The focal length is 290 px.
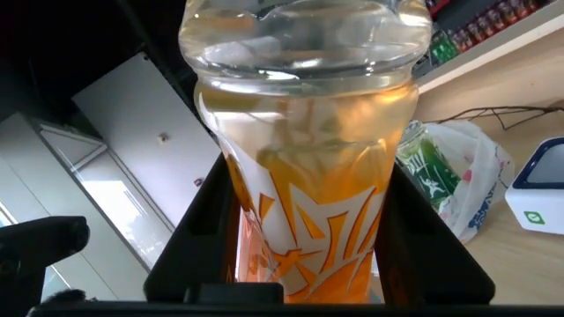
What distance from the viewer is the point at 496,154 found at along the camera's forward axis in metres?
0.332

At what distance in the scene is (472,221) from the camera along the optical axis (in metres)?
0.338

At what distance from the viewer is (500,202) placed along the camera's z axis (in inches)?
13.81
